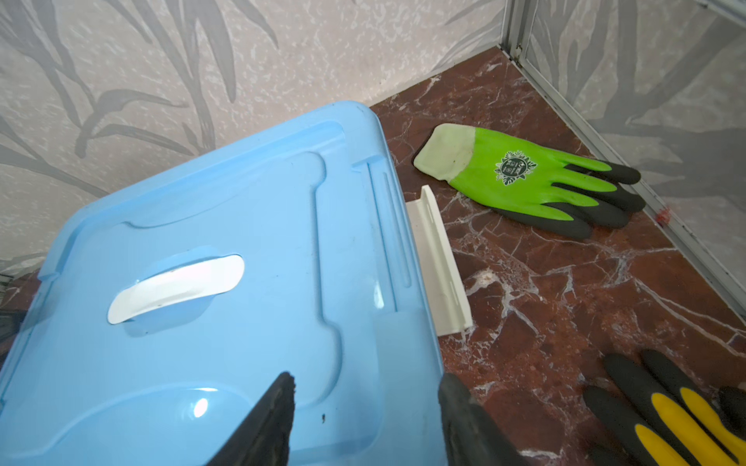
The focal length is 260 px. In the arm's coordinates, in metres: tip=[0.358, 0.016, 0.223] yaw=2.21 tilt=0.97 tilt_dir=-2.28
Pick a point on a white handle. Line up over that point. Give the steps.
White handle: at (211, 277)
Where the gripper would land: (380, 383)
Error right in the image ≈ -0.118 m
Error up in the image ≈ 0.060 m
Image right, in the arm's axes = (cos(yaw), sin(yaw)) = (cos(2.21), sin(2.21)) = (-0.597, 0.803)
Image up, in the arm's axes = (-sin(yaw), cos(yaw)) = (-0.803, -0.597)
Move = error right · image right + error up · image up = -0.118 · (-0.597, 0.803) + 0.060 · (-0.803, -0.597) = (0.022, -0.131) m
Target = tip + move = (0.358, 0.016) + (0.022, -0.131) = (0.380, -0.115) m
Distance to move = √(0.022² + (-0.131)²) = 0.133 m
Lined up before moving (within 0.02 m)? 0.133 ≥ 0.02, so no
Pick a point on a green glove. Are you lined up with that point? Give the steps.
Green glove: at (527, 180)
Where the gripper would land: (380, 383)
Error right in the image ≈ 0.143 m
Error up in the image ≈ 0.193 m
Image right, in the arm's axes = (cos(yaw), sin(yaw)) = (cos(2.21), sin(2.21)) = (-0.597, 0.803)
Image up, in the arm's axes = (-sin(yaw), cos(yaw)) = (-0.803, -0.597)
Move = error right · image right + error up · image up = 0.143 · (-0.597, 0.803) + 0.193 · (-0.803, -0.597) = (-0.240, 0.000) m
Target = tip + move = (0.358, 0.016) + (-0.240, 0.000) = (0.118, 0.016) m
Distance to move = √((-0.240)² + 0.000²) = 0.240 m
Lined up (within 0.02 m)? 0.240 ≥ 0.02, so no
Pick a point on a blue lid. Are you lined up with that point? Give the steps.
Blue lid: at (141, 390)
Where the gripper would land: (380, 383)
Error right in the image ≈ -0.154 m
Error up in the image ≈ -0.004 m
Image right, in the arm's axes = (cos(yaw), sin(yaw)) = (cos(2.21), sin(2.21)) = (-0.597, 0.803)
Image up, in the arm's axes = (-sin(yaw), cos(yaw)) = (-0.803, -0.597)
Move = error right · image right + error up · image up = -0.154 · (-0.597, 0.803) + (-0.004) · (-0.803, -0.597) = (0.095, -0.121) m
Target = tip + move = (0.358, 0.016) + (0.095, -0.121) = (0.453, -0.105) m
Distance to move = √(0.095² + (-0.121)²) = 0.154 m
Lined up (within 0.02 m)? 0.154 ≥ 0.02, so no
